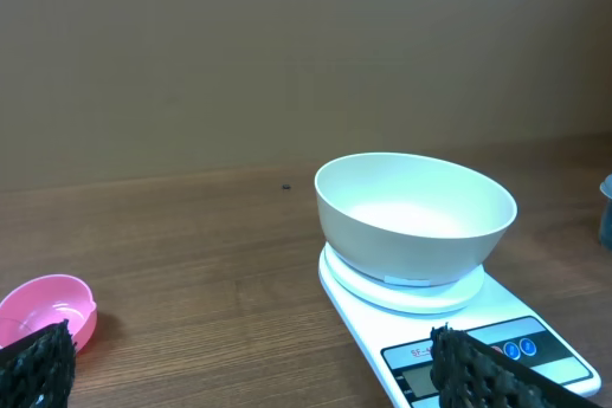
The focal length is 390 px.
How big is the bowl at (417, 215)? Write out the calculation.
Physical size ≈ 13.8 cm
Opposite edges: (318, 208), (504, 231)
Size in pixels = √((504 - 318)² + (231 - 208)²) = 187 px
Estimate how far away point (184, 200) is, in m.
0.541
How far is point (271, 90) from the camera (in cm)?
59.3
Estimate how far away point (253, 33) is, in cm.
54.7
